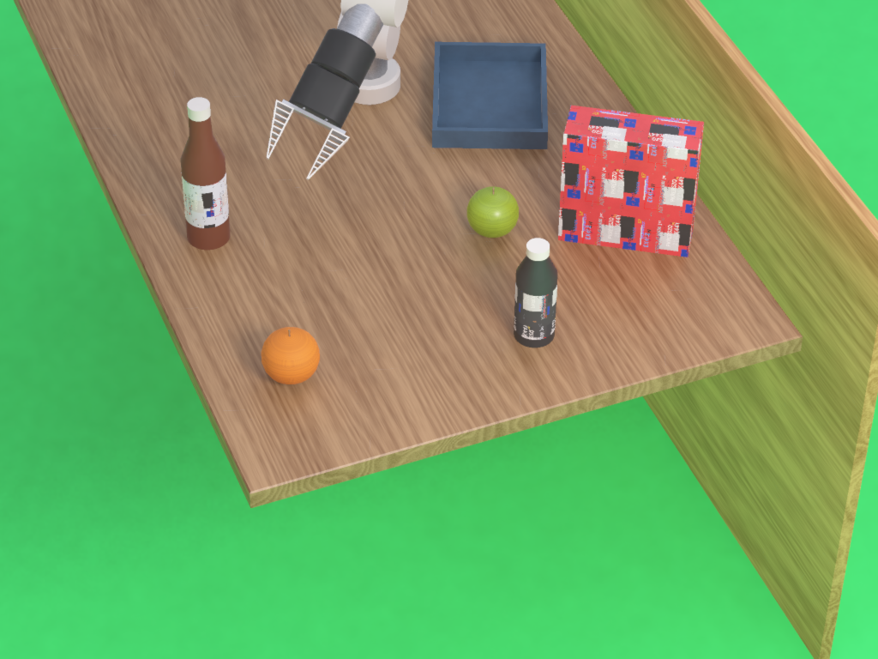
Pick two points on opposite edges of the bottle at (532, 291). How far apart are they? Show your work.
Actual span ≈ 5.2 cm
Edges: (516, 291), (556, 293)
Span in pixels = √((556 - 516)² + (293 - 291)²) = 40 px
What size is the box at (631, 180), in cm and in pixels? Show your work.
Actual span ≈ 18.3 cm
Edges: (562, 172), (696, 189)
Span in pixels = √((696 - 562)² + (189 - 172)²) = 135 px
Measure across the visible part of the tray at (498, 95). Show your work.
Actual span ≈ 16.9 cm
Edges: (433, 94), (546, 96)
Span in pixels = √((546 - 433)² + (96 - 94)²) = 113 px
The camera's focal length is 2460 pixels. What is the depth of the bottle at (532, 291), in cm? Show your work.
Distance = focal length · actual span / span in pixels = 2460 · 5.2 / 40 = 319.8 cm
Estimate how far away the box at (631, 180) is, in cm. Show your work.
Distance = focal length · actual span / span in pixels = 2460 · 18.3 / 135 = 333.5 cm
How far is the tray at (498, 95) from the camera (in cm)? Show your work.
Distance = focal length · actual span / span in pixels = 2460 · 16.9 / 113 = 367.9 cm
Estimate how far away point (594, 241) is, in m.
3.402
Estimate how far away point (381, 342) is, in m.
3.262
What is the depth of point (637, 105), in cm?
391.1
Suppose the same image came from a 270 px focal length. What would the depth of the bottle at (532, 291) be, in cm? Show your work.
Distance = focal length · actual span / span in pixels = 270 · 5.2 / 40 = 35.1 cm
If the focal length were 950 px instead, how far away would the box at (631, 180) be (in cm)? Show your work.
Distance = focal length · actual span / span in pixels = 950 · 18.3 / 135 = 128.8 cm
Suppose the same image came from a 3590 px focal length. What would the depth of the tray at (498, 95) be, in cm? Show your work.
Distance = focal length · actual span / span in pixels = 3590 · 16.9 / 113 = 536.9 cm
